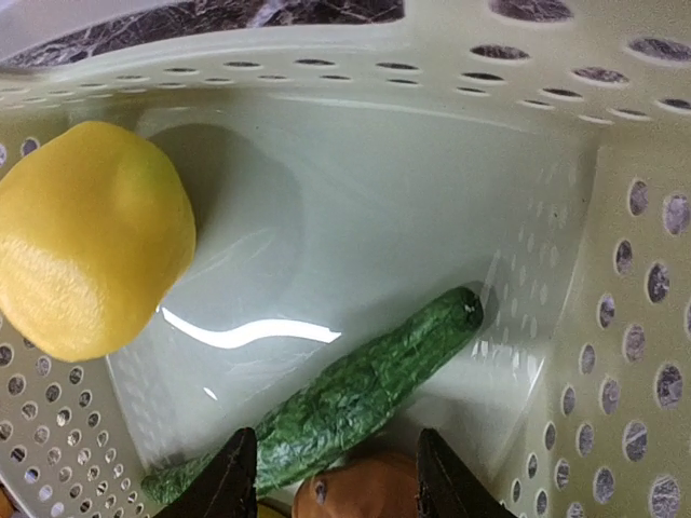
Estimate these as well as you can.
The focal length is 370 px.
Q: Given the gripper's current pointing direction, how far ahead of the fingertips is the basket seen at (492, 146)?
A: The basket seen at (492, 146) is 3.1 cm ahead.
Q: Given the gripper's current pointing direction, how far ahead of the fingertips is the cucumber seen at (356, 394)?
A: The cucumber seen at (356, 394) is 1.5 cm ahead.
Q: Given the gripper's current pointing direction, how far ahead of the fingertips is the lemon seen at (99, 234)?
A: The lemon seen at (99, 234) is 0.5 cm ahead.
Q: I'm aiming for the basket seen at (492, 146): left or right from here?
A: Hmm, right.
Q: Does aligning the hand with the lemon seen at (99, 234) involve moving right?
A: Nope
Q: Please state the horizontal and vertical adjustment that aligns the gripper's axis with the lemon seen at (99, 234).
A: Move 5.4 cm to the left and 6.1 cm up.
